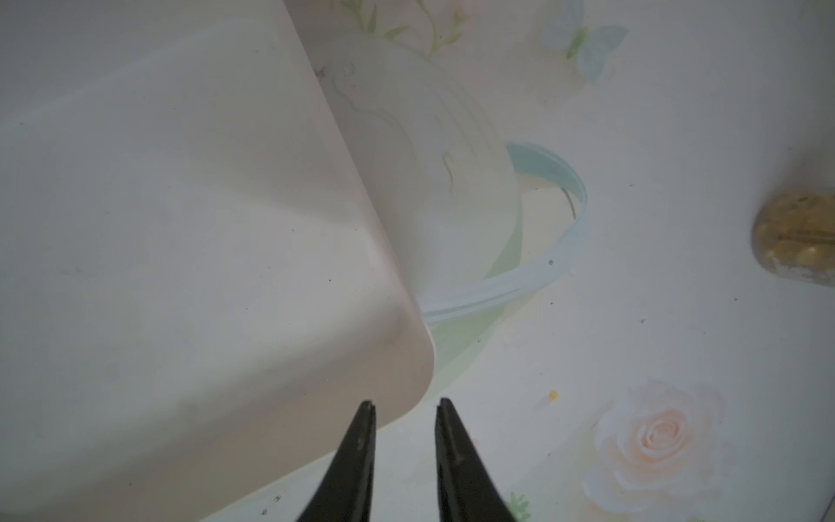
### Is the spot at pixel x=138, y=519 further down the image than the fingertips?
Yes

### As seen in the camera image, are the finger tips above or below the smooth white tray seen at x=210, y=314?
Below

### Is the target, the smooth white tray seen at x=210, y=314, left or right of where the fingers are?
Left

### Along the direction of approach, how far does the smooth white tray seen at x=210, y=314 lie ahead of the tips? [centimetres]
Approximately 5.6 cm

